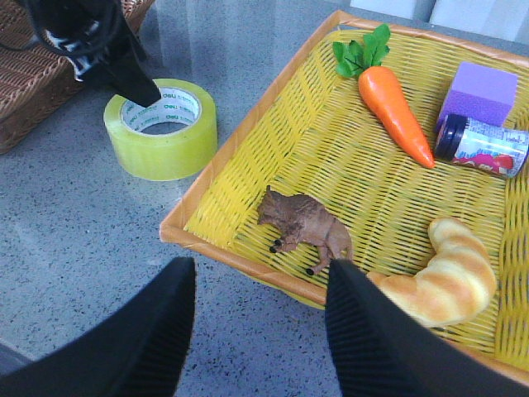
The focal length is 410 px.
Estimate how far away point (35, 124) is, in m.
0.45
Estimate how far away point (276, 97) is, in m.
0.40
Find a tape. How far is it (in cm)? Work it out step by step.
Location: (171, 156)
Opposite edges: (113, 148), (215, 112)
Size in pixels = √((215 − 113)² + (148 − 112)²) = 108 px
Physical size ≈ 10.6 cm
Depth = focal length × physical size ÷ size in pixels = 410 × 10.6 ÷ 108 = 40.2 cm
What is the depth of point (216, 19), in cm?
61.7
